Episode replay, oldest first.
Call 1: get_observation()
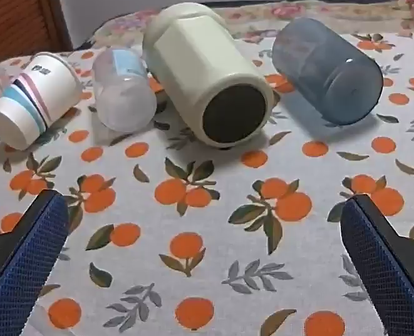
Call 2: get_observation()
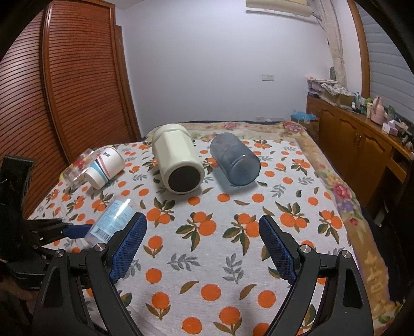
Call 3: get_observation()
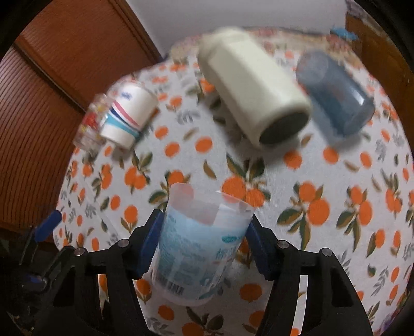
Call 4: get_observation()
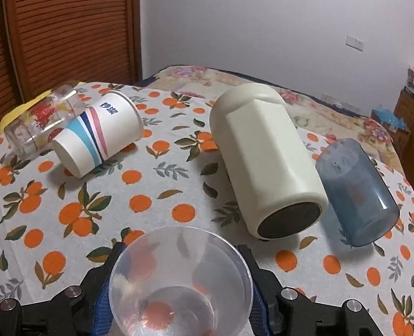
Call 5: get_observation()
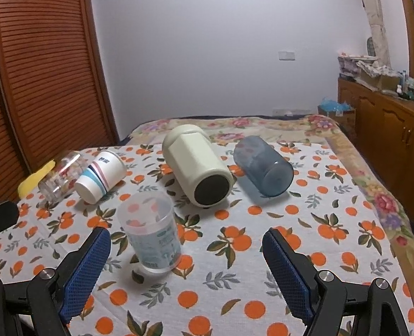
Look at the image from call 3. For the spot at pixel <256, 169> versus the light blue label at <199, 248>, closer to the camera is the light blue label at <199, 248>.
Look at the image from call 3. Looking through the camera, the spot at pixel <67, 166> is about 56.5 centimetres away.
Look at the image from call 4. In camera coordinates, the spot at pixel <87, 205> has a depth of 19.3 centimetres.
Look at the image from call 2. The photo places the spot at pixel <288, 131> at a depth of 111.4 centimetres.
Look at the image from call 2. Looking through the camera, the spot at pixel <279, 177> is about 28.1 centimetres away.
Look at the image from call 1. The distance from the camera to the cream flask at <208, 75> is 27.3 centimetres.
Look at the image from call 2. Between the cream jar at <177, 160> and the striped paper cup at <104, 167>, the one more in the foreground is the cream jar.
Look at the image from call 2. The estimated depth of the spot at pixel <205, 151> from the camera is 39.2 centimetres.
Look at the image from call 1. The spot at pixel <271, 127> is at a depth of 32.4 centimetres.
